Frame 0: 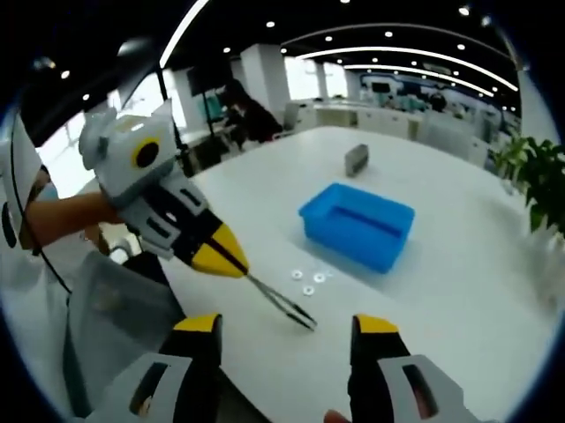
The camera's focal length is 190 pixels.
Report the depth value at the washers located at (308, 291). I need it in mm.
242

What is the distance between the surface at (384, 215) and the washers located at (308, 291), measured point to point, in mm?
195

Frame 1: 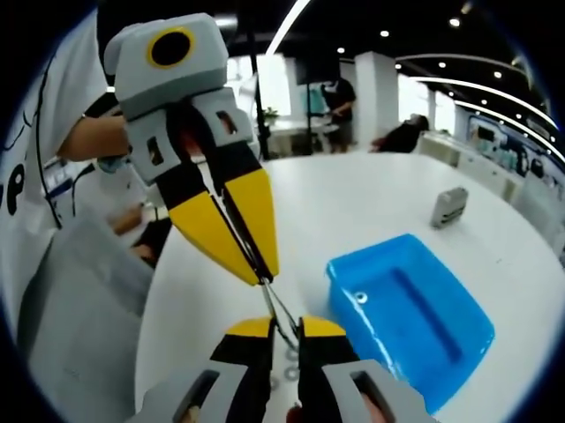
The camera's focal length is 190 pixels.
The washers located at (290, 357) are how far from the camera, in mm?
142

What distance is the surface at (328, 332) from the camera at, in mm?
80

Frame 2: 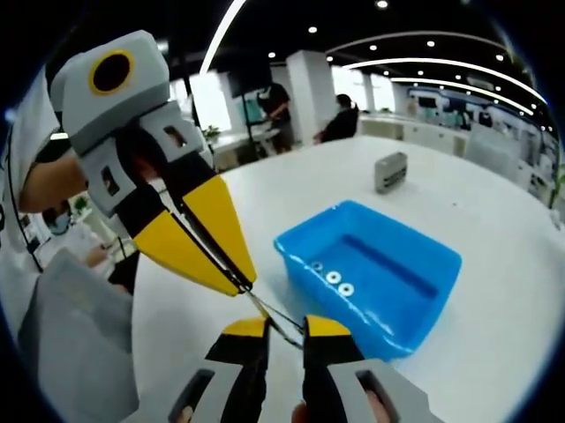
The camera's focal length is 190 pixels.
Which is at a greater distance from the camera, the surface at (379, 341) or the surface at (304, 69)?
surface at (304, 69)

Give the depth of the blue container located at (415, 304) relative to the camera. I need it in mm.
146

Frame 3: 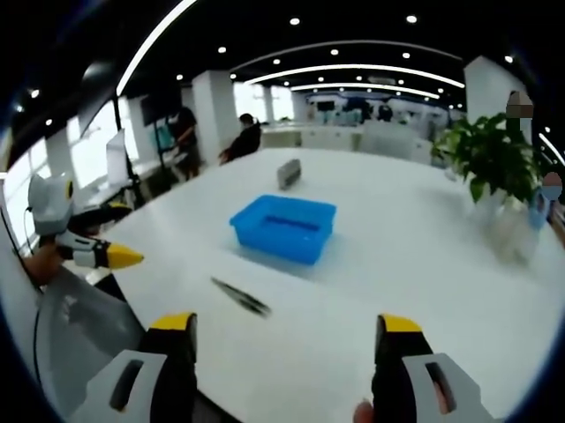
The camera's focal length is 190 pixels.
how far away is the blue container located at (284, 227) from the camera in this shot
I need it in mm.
387

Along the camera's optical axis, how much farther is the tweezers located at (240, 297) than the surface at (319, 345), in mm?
69

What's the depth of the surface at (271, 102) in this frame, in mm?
5059

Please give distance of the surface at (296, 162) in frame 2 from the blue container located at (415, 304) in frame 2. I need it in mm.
571

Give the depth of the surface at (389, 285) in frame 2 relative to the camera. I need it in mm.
176

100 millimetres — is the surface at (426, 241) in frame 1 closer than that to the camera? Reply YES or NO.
NO.

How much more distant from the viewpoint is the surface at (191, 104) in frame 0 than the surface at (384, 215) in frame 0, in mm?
2777

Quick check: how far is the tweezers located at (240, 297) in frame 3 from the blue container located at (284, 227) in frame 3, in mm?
180

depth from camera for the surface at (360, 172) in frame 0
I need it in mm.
504

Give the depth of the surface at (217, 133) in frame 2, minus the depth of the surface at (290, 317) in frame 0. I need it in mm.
2428

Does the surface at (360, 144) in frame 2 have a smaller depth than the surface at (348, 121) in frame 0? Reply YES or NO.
YES.

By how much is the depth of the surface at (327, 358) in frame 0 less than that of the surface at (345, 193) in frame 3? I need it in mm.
343

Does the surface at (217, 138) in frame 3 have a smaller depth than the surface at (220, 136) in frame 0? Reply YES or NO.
NO.

